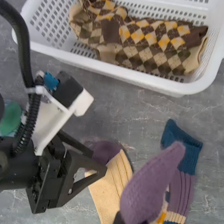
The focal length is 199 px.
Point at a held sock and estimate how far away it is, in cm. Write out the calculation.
Position in the image: (149, 184)
Opposite edges: (131, 179), (162, 193)
Apparent span = √((162 − 131)² + (193 − 179)²) = 34 px
Real span ≈ 1.5 cm
Depth = focal length × real span ÷ apparent span = 199 × 1.5 ÷ 34 = 8.8 cm
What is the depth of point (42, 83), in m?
0.204
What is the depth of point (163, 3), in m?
0.430
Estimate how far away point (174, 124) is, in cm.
34.2
